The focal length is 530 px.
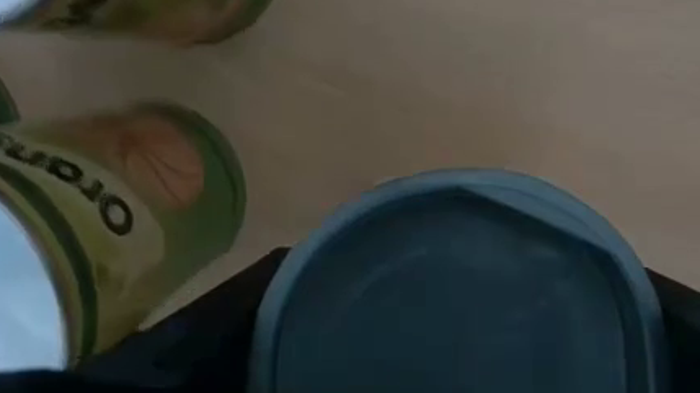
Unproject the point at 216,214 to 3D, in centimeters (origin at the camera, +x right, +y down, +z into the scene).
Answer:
(-4.3, 0.6, 17.9)

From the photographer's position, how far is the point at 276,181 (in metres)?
0.201

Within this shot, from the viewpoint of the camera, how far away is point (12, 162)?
0.381ft

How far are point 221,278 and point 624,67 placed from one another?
0.554 ft

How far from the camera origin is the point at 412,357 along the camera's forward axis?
87 mm

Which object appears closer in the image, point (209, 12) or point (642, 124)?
point (209, 12)

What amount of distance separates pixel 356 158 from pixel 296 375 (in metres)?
0.116

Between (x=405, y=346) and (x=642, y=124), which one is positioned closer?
(x=405, y=346)

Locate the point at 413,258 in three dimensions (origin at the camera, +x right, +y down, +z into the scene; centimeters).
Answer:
(1.1, 1.0, 8.6)

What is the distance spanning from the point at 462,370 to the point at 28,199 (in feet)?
0.296

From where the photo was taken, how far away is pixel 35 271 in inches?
4.26

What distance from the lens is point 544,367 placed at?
0.278ft

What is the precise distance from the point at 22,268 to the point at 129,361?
0.059 metres

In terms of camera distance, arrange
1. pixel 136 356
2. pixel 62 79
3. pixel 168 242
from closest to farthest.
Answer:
1. pixel 136 356
2. pixel 168 242
3. pixel 62 79

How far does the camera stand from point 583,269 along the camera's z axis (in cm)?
8.3

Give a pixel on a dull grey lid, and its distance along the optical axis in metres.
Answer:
(457, 330), 0.086 metres

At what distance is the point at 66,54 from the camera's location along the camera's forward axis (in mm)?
203

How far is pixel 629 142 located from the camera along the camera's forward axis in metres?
0.176
